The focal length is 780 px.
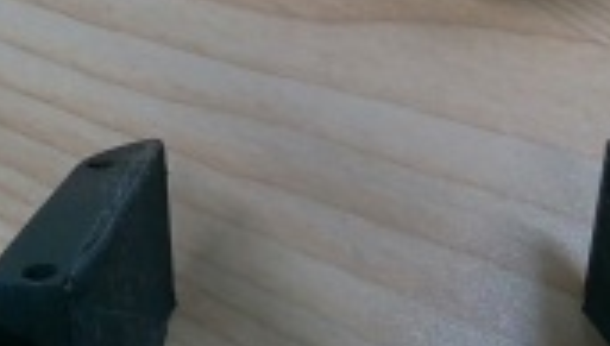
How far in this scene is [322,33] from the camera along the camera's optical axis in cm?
12.8

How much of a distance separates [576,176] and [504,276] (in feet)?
0.066

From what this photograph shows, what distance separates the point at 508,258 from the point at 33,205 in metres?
0.068

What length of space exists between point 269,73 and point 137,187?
5.0cm

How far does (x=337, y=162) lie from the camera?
0.382ft

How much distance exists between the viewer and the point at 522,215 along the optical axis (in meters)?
0.111

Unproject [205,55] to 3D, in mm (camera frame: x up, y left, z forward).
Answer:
(19, 16, 126)

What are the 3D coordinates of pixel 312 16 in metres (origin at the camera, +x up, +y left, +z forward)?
(0.026, -0.001, 0.130)

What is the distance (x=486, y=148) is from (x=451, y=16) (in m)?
0.026

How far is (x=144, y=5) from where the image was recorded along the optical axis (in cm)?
13.2

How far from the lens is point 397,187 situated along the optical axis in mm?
114

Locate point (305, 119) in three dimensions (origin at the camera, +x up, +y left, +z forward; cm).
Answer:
(0.8, 0.0, 12.0)

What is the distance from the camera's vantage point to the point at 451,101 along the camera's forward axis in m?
0.121

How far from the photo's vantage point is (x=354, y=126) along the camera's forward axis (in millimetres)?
119

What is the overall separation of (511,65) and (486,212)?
0.089ft

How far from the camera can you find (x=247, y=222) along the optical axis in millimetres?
112

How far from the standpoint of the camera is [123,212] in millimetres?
73

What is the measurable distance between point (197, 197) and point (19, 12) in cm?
4.8
